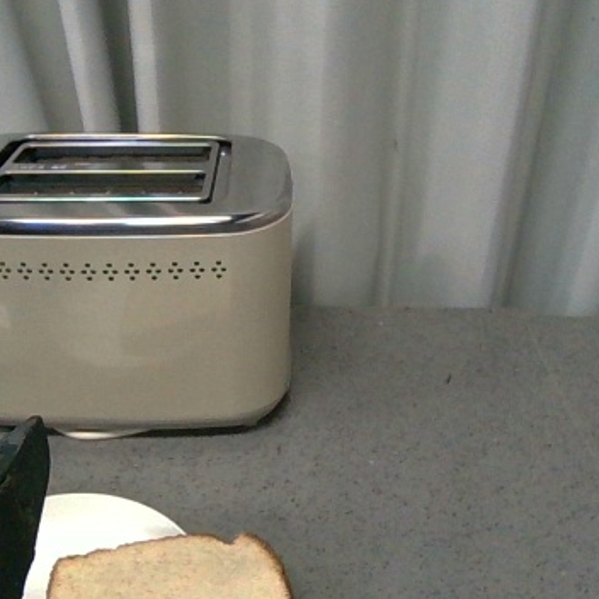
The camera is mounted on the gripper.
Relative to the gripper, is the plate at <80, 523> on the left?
yes
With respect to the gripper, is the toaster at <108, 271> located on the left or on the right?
left
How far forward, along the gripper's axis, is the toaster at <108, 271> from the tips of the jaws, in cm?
28.8 cm
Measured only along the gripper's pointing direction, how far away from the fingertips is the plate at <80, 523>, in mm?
214 mm
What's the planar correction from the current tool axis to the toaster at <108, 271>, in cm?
left 10.1 cm; down 13.2 cm
